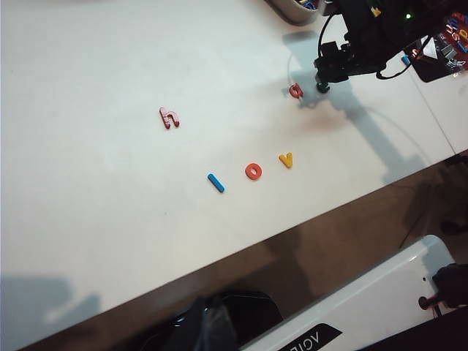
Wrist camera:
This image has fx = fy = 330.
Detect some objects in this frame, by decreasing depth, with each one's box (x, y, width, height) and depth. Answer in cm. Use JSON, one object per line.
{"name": "yellow letter v", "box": [279, 152, 13, 16], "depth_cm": 52.1}
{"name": "red letter o", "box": [245, 163, 17, 17], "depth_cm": 49.7}

